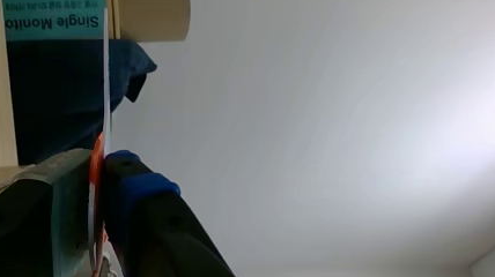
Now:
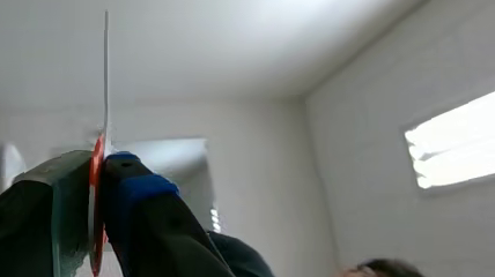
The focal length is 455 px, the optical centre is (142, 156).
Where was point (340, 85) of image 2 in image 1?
out of view
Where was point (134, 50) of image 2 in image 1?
[269, 216]
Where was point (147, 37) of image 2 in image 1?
[282, 204]
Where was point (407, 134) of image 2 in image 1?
out of view
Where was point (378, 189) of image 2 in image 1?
out of view
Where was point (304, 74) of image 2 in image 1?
[466, 239]
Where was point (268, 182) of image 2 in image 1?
out of view
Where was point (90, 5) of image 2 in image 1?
[226, 176]
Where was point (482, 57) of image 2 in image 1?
out of view
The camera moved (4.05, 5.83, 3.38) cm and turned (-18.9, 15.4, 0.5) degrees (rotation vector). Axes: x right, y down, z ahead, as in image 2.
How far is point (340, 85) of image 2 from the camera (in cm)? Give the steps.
Match in image 1: out of view, so can't triangulate
Depth ~ 233.5 cm
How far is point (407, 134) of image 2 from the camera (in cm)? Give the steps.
Match in image 1: out of view, so can't triangulate
Depth ~ 191.7 cm
